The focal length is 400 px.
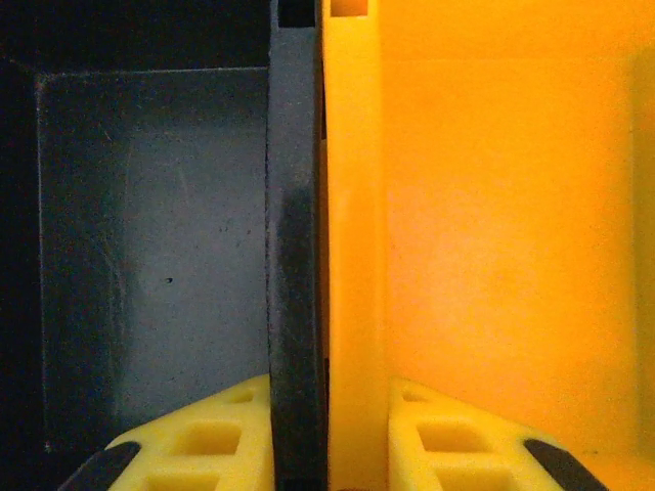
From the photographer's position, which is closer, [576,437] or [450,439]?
[450,439]

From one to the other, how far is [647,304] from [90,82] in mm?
218

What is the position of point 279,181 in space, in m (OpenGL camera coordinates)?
(-0.007, 0.011, -0.070)

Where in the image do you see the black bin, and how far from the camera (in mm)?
(154,234), 160 mm

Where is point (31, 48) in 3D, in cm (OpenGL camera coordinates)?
(-11.3, 7.7, -15.5)

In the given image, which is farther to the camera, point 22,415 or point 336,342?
point 22,415

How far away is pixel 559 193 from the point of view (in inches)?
5.19

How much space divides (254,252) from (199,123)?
0.184ft

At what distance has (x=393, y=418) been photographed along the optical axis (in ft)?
0.227

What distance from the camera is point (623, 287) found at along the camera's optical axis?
12.9 cm

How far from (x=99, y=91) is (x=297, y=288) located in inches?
5.71

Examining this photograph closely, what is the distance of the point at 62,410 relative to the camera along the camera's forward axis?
160 mm

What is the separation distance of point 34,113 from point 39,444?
0.438ft

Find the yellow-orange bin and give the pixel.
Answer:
[500,226]

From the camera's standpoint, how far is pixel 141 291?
0.526 feet

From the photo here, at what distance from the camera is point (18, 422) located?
154mm

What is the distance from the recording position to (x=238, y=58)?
0.157 meters

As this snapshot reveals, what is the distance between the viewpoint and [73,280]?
0.531ft

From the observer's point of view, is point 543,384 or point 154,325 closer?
point 543,384
